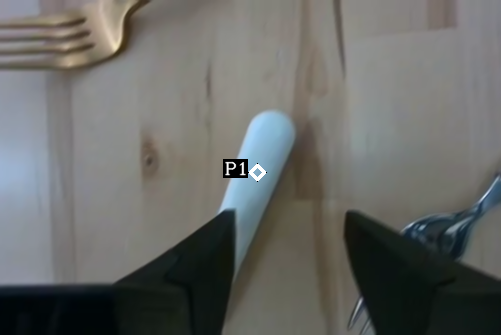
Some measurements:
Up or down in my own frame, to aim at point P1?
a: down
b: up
b
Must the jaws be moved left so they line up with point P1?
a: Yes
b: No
a
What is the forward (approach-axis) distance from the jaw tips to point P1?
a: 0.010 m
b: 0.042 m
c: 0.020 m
a
